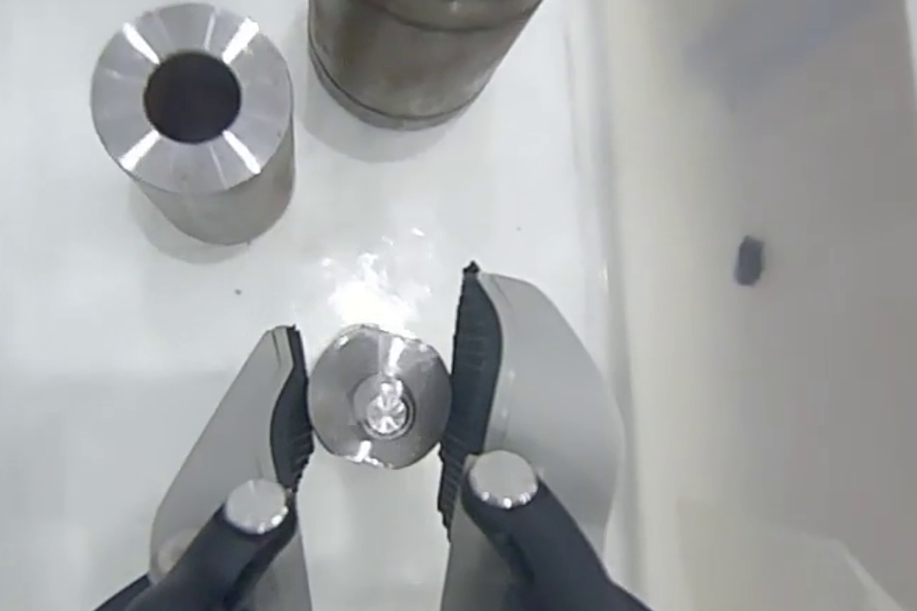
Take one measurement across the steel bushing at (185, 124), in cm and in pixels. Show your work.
True size ≈ 3.7 cm
Opposite edges: (94, 124), (291, 124)
Size in pixels = 291 - 94 = 197 px
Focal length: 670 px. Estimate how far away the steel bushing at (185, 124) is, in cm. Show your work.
Distance = focal length · true size / size in pixels = 670 · 3.7 / 197 = 12.6 cm
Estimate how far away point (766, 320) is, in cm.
13.2
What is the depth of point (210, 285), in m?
0.175
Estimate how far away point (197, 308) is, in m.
0.175
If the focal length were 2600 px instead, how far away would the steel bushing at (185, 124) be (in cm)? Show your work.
Distance = focal length · true size / size in pixels = 2600 · 3.7 / 197 = 48.8 cm
